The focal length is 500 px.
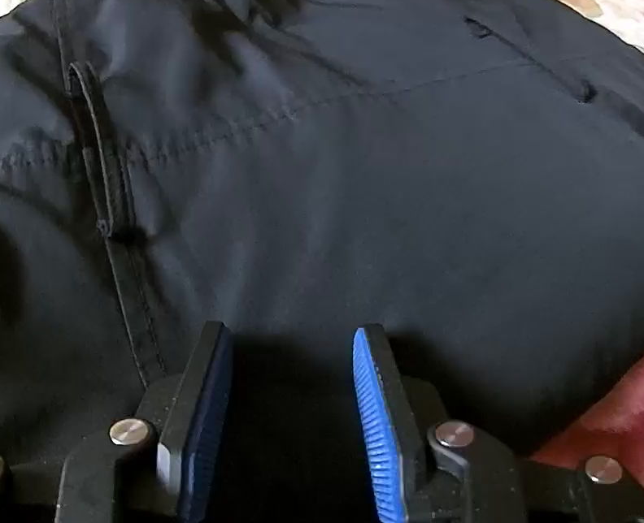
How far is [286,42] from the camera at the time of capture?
228mm

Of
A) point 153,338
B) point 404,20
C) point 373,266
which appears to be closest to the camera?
point 153,338

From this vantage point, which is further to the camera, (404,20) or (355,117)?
(404,20)

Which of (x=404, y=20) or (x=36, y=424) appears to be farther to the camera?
(x=404, y=20)

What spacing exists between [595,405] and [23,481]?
0.163 metres

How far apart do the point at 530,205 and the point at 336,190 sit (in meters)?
0.071

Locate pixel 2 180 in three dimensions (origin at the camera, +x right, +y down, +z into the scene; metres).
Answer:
(-0.108, -0.026, 0.143)

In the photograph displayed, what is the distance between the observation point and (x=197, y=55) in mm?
198

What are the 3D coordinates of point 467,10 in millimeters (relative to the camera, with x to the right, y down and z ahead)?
(89, -147, 263)

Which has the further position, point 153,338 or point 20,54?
point 20,54

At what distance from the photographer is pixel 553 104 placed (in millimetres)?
209

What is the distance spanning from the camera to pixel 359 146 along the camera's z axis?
178mm

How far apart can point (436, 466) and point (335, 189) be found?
0.352ft

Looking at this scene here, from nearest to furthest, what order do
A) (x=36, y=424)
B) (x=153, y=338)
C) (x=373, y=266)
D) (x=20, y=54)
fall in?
(x=36, y=424) < (x=153, y=338) < (x=373, y=266) < (x=20, y=54)

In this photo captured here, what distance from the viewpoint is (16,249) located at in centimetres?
13.1

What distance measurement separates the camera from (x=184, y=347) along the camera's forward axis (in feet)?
0.417

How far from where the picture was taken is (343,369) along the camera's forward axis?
5.21 inches

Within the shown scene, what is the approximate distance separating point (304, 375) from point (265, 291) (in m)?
0.027

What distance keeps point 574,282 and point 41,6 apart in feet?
0.917

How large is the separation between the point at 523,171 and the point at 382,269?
7.6 centimetres

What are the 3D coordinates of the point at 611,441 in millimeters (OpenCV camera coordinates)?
(96, 61, 139)

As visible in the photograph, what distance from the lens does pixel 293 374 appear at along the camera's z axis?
13.0cm

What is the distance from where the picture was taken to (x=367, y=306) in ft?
0.465
